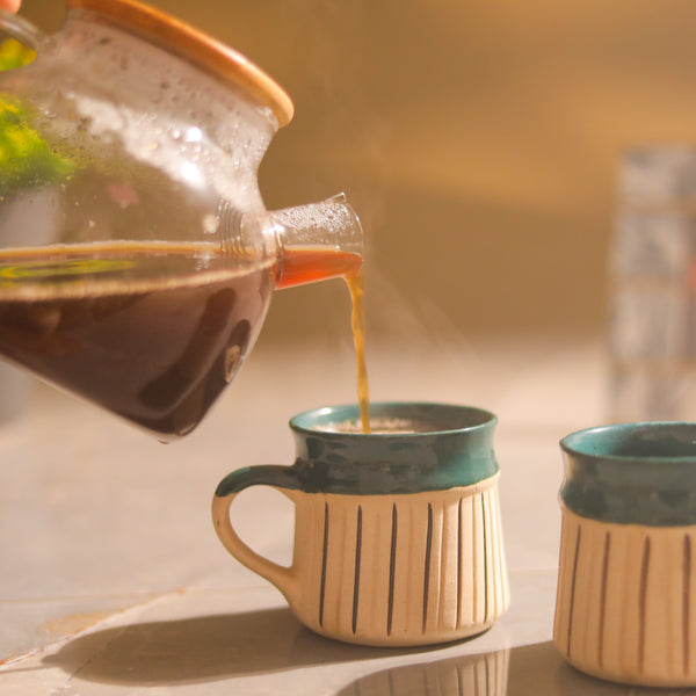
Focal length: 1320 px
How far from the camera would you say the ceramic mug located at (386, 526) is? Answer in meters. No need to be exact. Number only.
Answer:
0.50
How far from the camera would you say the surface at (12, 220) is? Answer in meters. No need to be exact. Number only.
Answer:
0.46
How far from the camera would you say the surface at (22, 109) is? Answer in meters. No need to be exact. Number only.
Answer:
0.46
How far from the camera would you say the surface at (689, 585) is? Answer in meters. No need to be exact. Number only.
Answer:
0.45
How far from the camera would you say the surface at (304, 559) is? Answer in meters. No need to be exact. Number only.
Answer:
0.51
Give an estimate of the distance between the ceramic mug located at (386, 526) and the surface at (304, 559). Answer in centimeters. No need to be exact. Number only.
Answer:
4
